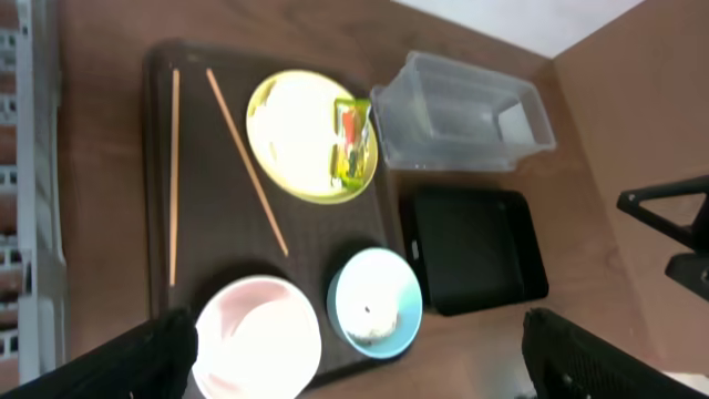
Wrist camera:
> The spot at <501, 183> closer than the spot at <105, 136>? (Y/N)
N
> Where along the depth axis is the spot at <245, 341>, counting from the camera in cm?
around 36.1 centimeters
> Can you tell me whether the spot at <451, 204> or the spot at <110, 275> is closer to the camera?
the spot at <110, 275>
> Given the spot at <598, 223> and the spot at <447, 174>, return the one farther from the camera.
the spot at <598, 223>
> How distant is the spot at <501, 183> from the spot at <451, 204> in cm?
around 15.8 centimeters
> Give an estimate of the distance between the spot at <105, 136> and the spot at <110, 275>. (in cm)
around 13.8 centimeters
